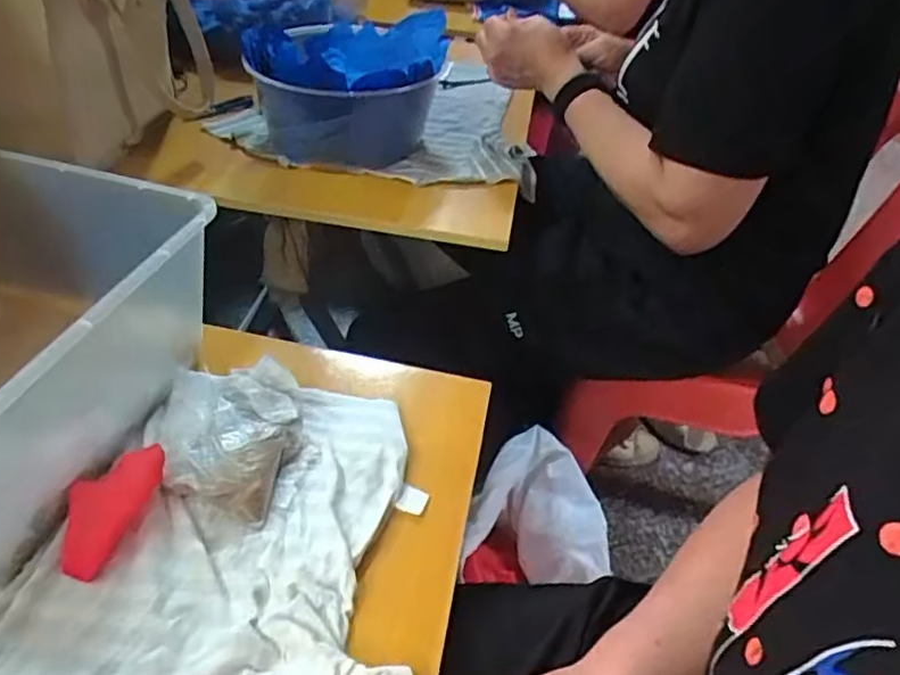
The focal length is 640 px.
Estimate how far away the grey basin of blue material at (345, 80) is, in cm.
75.3
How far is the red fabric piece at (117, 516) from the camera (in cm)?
42.7
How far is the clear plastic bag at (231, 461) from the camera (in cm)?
47.2
